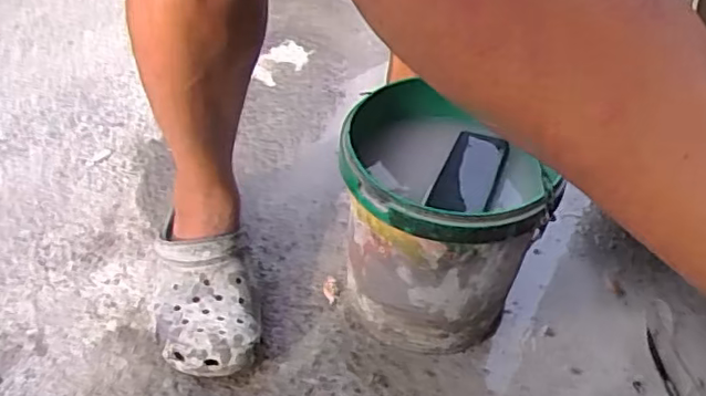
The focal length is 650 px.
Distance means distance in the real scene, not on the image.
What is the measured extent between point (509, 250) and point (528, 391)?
181 mm

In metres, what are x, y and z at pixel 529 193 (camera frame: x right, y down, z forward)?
(0.196, -0.006, 0.726)

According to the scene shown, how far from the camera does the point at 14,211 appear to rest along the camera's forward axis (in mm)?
854

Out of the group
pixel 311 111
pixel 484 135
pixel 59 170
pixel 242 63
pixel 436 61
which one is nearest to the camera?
pixel 436 61

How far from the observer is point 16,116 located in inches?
39.27

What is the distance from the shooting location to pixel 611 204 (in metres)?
0.26

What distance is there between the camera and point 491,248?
614 mm

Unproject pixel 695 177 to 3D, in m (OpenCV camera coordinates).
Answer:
(0.122, -0.007, 0.233)

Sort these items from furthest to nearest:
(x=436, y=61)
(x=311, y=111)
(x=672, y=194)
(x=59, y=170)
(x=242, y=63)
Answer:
(x=311, y=111), (x=59, y=170), (x=242, y=63), (x=436, y=61), (x=672, y=194)

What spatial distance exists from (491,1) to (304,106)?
814 mm

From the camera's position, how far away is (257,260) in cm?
81.6

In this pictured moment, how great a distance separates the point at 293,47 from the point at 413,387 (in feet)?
2.25

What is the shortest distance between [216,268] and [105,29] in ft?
2.21

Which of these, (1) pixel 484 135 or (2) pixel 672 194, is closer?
(2) pixel 672 194

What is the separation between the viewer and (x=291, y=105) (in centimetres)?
105.2

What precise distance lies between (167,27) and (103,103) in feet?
1.77

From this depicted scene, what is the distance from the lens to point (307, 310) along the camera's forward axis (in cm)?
77.0

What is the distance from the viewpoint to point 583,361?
74.6cm

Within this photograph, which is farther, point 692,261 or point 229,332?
point 229,332

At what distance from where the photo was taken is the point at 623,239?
0.85 metres

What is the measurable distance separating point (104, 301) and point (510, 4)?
649 millimetres

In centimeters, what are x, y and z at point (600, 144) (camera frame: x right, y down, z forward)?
(9.2, -2.0, 24.4)

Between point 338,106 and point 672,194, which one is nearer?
point 672,194
